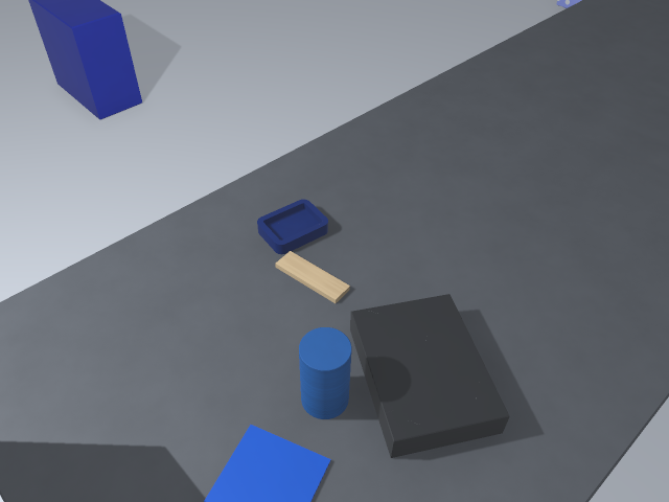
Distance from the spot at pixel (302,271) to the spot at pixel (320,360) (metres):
0.191
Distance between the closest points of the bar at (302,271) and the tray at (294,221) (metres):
0.005
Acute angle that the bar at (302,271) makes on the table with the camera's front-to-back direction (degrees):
53
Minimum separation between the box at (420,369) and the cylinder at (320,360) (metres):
0.021
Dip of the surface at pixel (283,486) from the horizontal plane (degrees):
0
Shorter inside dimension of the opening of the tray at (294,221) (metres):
0.043
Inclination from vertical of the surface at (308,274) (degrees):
90
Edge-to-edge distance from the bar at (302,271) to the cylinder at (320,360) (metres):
0.096
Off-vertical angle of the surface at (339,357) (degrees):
90
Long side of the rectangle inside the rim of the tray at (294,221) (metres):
0.061
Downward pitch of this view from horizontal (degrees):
45
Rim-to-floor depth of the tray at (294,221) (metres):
0.009
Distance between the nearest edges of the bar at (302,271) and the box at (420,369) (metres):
0.039
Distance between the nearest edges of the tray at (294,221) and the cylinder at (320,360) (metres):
0.179
